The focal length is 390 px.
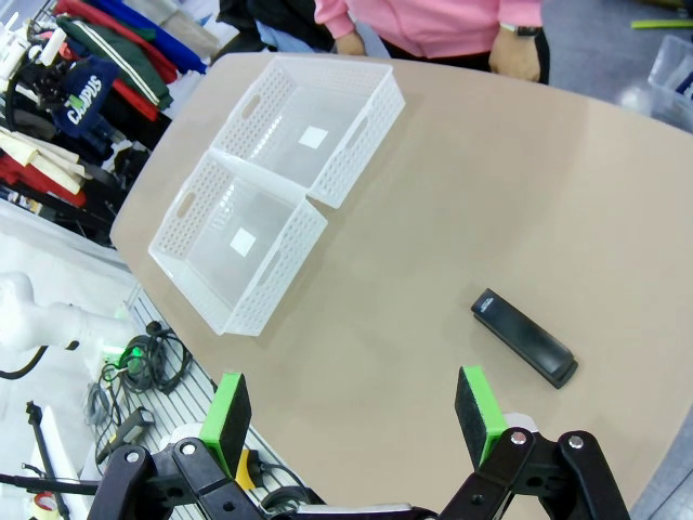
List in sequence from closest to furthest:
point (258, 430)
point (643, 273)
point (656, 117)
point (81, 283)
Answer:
point (643, 273), point (258, 430), point (656, 117), point (81, 283)

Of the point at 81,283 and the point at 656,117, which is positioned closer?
the point at 656,117

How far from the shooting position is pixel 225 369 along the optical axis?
557 millimetres

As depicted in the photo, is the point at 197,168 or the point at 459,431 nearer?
the point at 459,431

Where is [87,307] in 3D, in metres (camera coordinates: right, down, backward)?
(-1.408, 0.215, -1.798)

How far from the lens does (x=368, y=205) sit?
1.716ft

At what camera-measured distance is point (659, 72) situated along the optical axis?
3.481 ft

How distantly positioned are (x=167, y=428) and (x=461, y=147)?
0.82 metres

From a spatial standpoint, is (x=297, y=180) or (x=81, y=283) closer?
(x=297, y=180)

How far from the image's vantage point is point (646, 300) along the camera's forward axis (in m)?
0.31

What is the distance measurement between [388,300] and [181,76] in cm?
202.6

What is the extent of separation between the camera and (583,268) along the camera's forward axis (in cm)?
35.7

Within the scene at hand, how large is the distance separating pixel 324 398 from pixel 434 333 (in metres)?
0.16

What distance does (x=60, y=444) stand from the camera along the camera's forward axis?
37.57 inches

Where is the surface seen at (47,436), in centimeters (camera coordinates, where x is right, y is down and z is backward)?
(-105.0, 58.9, -99.2)

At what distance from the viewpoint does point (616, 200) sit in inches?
13.97

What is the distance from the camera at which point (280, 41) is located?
6.478 feet

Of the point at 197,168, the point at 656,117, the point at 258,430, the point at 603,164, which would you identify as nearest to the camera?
the point at 603,164

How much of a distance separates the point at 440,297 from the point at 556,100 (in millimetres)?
300

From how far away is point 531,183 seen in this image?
41.5cm

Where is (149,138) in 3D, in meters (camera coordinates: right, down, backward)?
(-1.031, -0.676, -1.800)

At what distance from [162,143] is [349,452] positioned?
91.0 cm

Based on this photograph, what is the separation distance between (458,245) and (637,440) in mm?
291
